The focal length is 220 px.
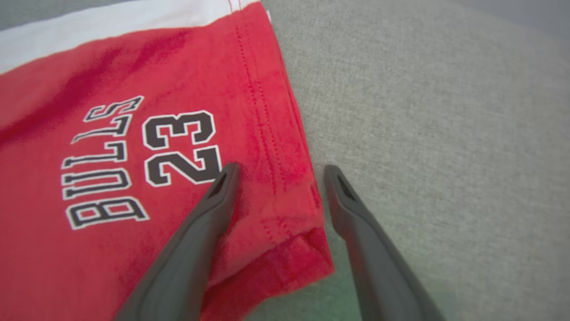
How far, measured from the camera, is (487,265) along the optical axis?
0.10 meters

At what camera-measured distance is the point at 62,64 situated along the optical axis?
0.11 meters

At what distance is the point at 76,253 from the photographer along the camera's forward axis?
0.09 metres

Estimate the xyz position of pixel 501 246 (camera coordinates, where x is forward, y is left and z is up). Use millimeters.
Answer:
(106, -112, -46)

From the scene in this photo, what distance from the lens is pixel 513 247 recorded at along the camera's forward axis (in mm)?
106

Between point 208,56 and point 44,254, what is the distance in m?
0.12

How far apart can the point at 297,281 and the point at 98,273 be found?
3.18 inches

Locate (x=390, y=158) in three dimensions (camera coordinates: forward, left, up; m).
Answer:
(0.116, -0.057, 0.000)

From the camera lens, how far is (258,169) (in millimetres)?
104

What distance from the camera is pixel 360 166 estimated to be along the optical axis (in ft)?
0.37

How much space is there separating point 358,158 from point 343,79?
49 mm

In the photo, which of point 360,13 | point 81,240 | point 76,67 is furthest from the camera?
point 360,13

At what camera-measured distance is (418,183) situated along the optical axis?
113 mm

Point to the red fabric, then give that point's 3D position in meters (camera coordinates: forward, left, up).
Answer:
(111,178), at (0.097, 0.077, -0.010)

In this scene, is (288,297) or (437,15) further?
(437,15)

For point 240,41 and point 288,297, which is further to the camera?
point 240,41

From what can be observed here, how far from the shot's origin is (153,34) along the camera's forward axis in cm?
12.4

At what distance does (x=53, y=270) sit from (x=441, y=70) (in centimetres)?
22.6
